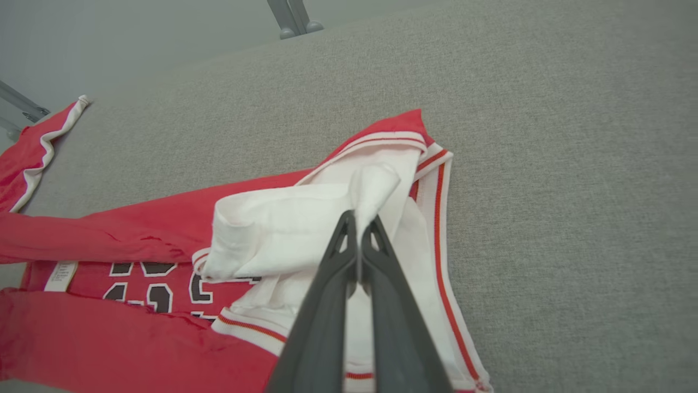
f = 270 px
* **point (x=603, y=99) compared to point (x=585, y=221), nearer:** point (x=585, y=221)
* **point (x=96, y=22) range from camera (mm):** 641
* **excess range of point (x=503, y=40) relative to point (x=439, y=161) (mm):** 49
